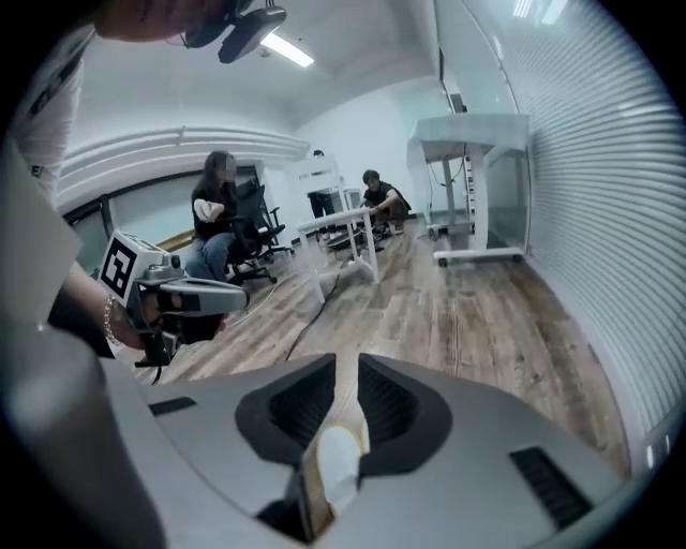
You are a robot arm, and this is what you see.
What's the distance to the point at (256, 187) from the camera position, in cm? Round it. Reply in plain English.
The point at (256, 187) lies at roughly 139 cm from the camera.
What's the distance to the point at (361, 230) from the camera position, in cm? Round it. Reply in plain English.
The point at (361, 230) lies at roughly 180 cm from the camera.
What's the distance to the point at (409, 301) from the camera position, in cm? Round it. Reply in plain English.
The point at (409, 301) lies at roughly 70 cm from the camera.
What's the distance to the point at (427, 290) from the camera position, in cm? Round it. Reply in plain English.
The point at (427, 290) lies at roughly 74 cm from the camera.
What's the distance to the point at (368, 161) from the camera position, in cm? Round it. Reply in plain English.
The point at (368, 161) lies at roughly 248 cm from the camera.
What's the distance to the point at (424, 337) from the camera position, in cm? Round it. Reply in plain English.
The point at (424, 337) lies at roughly 51 cm from the camera.
